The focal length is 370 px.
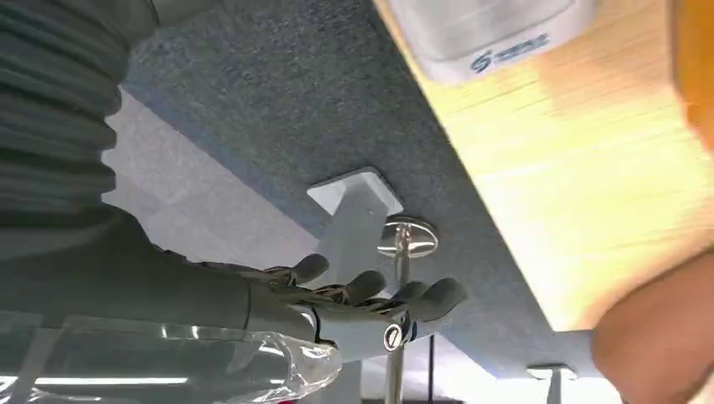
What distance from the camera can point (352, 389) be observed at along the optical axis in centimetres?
106.9

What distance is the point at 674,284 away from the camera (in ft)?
1.20

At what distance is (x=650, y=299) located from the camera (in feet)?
1.26
